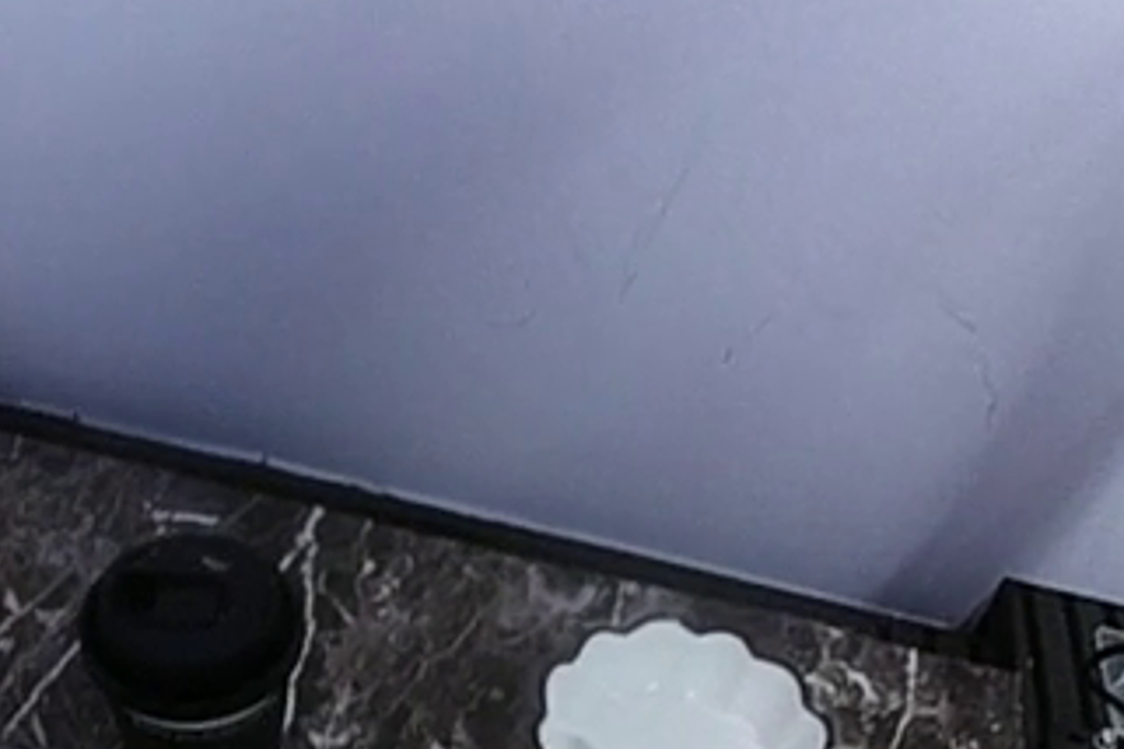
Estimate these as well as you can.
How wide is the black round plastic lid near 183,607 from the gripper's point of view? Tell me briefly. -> Around 8.4 centimetres, I'd say.
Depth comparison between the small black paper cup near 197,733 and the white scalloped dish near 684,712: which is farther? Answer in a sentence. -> The white scalloped dish lies farther out.
